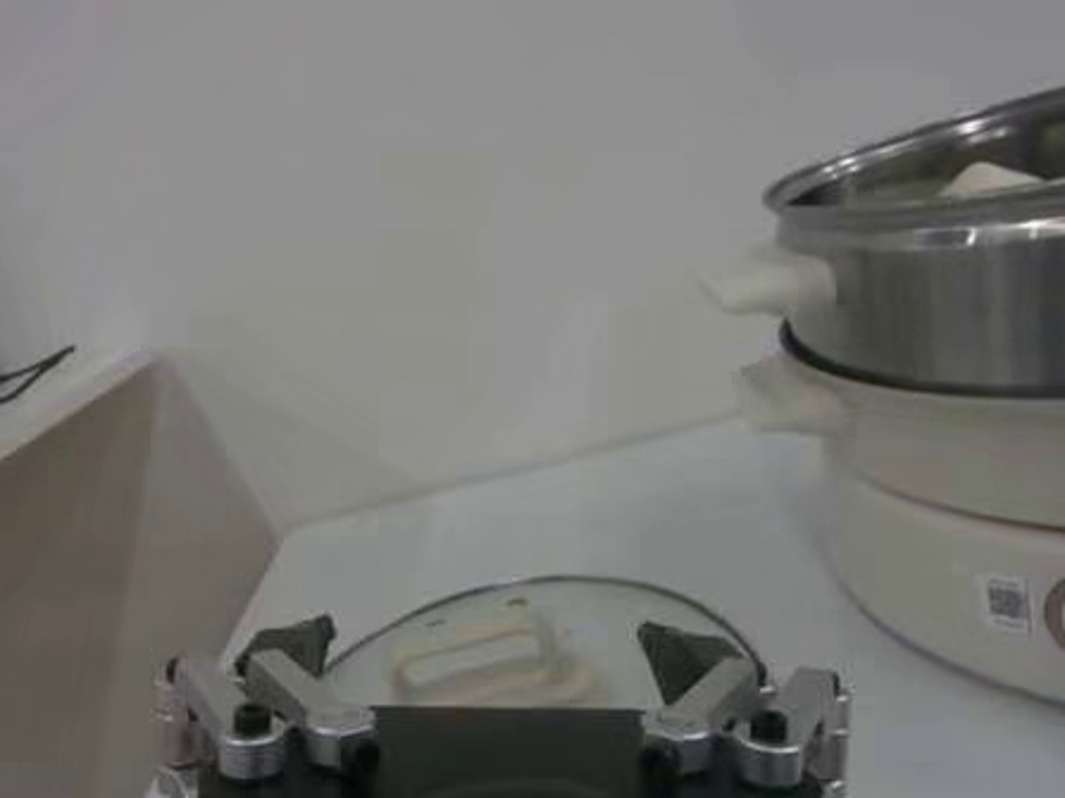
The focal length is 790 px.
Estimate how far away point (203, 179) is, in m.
0.656
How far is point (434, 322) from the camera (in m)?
0.681
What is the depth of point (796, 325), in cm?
37.9
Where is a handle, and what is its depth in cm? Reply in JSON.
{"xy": [770, 282], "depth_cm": 34.5}
